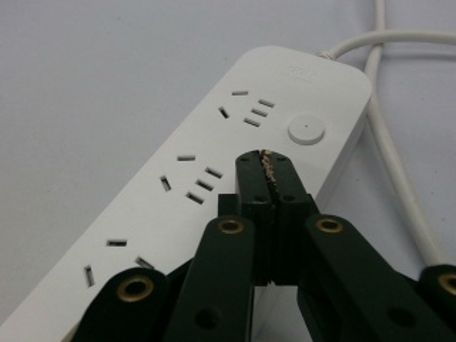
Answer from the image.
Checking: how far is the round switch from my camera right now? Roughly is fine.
Estimated at 13cm.
